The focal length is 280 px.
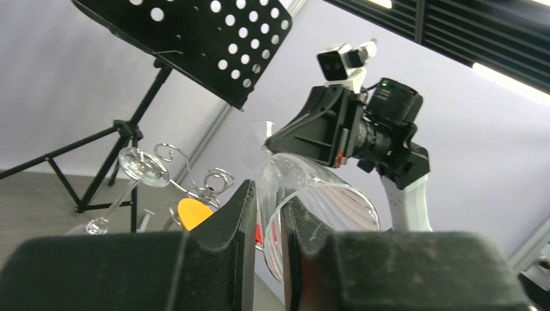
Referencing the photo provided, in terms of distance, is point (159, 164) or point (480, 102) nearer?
point (159, 164)

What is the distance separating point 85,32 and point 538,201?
121.3 cm

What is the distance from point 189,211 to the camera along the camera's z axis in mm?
310

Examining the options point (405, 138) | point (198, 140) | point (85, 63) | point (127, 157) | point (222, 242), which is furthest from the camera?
point (198, 140)

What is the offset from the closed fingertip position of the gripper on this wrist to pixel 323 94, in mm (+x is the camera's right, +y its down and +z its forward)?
(65, -96, 204)

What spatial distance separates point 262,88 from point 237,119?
0.16 metres

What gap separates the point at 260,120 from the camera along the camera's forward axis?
3.573 ft

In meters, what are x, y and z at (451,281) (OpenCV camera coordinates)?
(0.020, 0.014, 0.031)

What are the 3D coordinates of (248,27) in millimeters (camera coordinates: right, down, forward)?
(-60, -294, 637)

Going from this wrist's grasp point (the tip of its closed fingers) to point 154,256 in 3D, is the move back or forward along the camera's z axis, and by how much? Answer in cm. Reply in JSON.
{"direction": "back", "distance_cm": 11.7}

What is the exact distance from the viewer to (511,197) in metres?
0.76

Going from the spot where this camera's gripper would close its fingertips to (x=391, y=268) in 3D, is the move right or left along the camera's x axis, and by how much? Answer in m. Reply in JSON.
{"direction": "right", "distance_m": 0.017}

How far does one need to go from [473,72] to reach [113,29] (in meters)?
0.95

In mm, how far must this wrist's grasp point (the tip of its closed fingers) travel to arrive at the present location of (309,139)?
186

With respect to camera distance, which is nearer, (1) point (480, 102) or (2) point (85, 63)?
(2) point (85, 63)

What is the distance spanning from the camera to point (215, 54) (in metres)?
0.62

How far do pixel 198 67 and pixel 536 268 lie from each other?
1.03 m

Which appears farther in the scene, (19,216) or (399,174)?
(19,216)

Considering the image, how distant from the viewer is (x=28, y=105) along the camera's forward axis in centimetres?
64.2

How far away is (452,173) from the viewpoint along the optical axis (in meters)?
0.82

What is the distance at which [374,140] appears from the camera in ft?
1.26

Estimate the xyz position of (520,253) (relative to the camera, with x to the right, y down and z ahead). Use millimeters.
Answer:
(654, 258, 738)

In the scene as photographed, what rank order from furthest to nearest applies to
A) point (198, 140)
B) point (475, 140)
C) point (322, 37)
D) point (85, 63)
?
point (198, 140)
point (322, 37)
point (475, 140)
point (85, 63)

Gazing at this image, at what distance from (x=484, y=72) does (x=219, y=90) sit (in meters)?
0.78

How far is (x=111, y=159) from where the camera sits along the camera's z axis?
0.65 meters

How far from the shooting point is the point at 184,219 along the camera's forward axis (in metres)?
0.29

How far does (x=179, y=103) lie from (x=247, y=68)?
38.3cm
